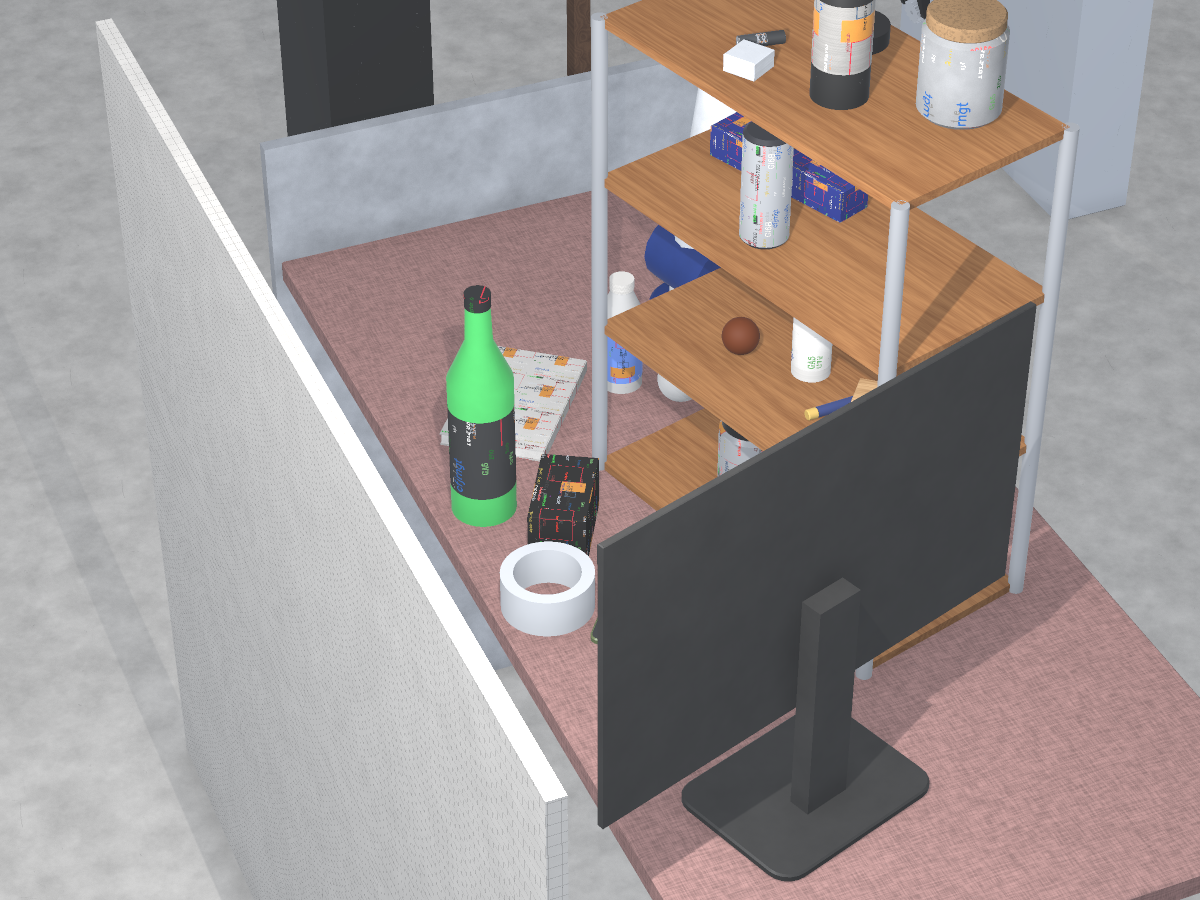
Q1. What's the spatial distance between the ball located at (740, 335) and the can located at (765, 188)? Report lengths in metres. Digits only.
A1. 0.25

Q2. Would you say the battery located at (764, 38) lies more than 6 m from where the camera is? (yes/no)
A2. No.

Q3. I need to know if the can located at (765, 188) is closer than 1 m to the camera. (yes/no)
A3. No.

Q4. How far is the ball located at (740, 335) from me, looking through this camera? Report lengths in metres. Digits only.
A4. 3.10

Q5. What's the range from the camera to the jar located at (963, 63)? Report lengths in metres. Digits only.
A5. 2.71

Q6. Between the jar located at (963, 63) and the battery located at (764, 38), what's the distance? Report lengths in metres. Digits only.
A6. 0.26

